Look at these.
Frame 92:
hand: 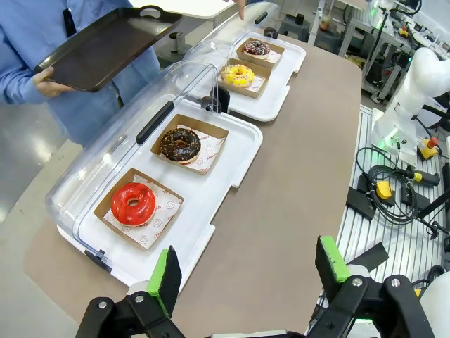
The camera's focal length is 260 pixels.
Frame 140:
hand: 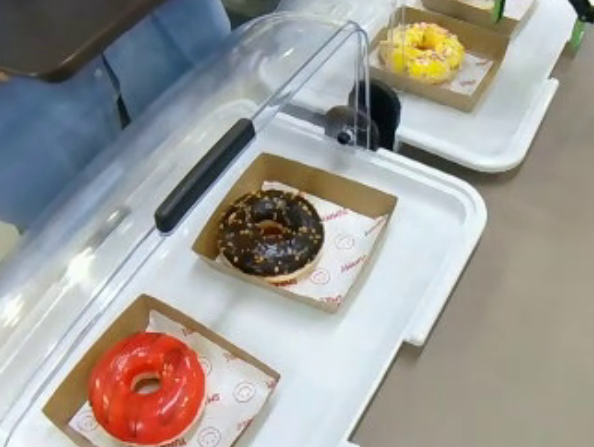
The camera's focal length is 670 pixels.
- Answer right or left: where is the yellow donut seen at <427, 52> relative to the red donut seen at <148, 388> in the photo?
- Right
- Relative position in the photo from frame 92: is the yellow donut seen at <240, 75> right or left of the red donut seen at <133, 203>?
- Right
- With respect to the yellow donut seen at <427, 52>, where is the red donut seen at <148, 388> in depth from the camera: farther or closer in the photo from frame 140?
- Closer
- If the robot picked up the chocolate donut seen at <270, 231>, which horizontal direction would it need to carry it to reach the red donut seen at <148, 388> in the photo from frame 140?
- Left
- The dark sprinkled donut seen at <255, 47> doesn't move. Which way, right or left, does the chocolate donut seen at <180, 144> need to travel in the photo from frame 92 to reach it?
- Right
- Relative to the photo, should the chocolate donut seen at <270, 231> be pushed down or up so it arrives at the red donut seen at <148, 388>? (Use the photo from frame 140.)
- Down
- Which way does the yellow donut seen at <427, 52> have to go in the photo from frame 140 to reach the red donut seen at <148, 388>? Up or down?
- Down
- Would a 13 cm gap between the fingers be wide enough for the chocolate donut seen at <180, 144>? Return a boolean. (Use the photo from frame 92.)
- True
